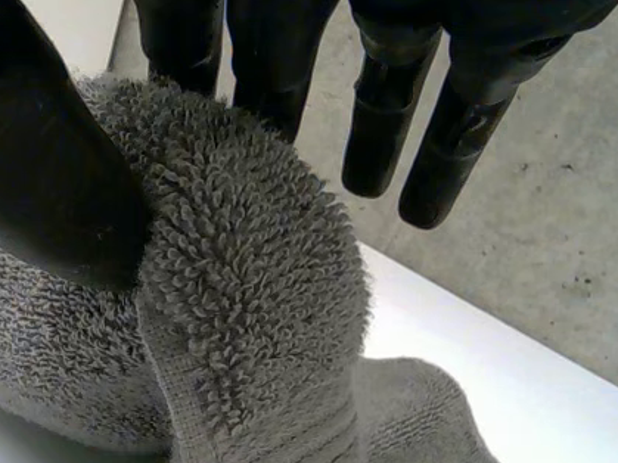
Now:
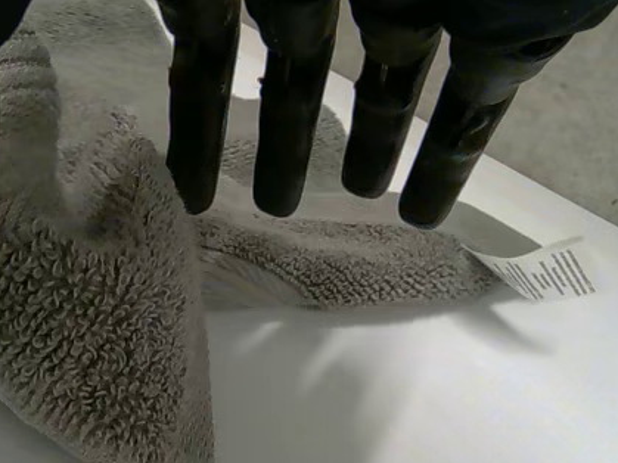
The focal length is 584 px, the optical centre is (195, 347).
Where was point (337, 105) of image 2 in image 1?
[437, 322]
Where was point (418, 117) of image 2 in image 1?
[520, 331]
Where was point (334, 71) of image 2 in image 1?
[432, 281]
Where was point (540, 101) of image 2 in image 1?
out of view
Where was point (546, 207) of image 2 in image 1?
out of view
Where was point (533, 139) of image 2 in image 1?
out of view
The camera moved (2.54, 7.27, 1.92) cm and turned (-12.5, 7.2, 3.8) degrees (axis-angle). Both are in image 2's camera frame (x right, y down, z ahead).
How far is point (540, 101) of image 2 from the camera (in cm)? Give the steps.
In image 1: out of view, so can't triangulate
Estimated depth ≈ 57.0 cm
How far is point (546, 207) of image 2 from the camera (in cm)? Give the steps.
In image 1: out of view, so can't triangulate
Estimated depth ≈ 54.8 cm
